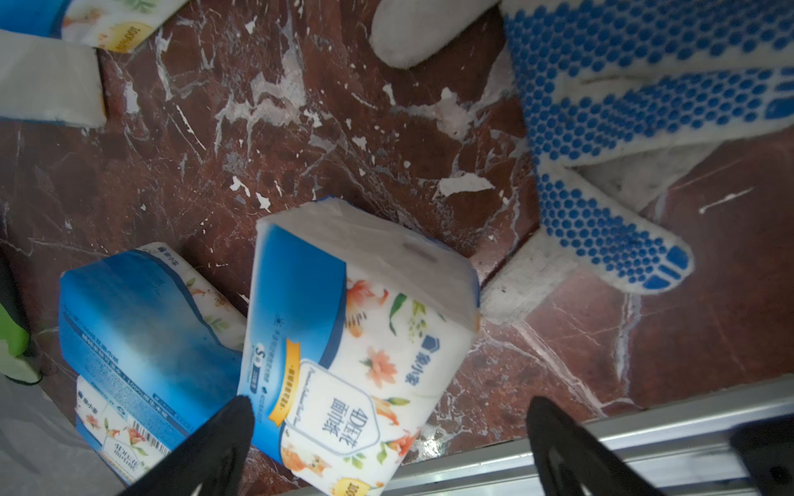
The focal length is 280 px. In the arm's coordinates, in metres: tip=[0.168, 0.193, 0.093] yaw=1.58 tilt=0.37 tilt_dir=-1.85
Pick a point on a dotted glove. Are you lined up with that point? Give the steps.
Dotted glove: pixel (601, 107)
Spot straight below the gripper: (401, 380)
Error right in the picture ~ 0.057 m
Error up in the picture ~ 0.090 m
Picture right, in the arm's axes = (cos(yaw), sin(yaw)) = (cos(1.58), sin(1.58)) = (-0.009, 1.000)
Picture up, in the arm's axes = (-sin(yaw), cos(yaw)) = (-1.000, -0.009)
Move = error right * picture right + error up * picture up = 0.057 * (-0.009, 1.000) + 0.090 * (-1.000, -0.009) = (-0.091, 0.056) m
Target = tip + move = (0.168, 0.193) + (-0.091, 0.056) = (0.077, 0.249) m
Distance to move = sqrt((-0.091)**2 + 0.056**2) = 0.107 m
Lined up (within 0.02 m)? 0.107 >= 0.02, so no
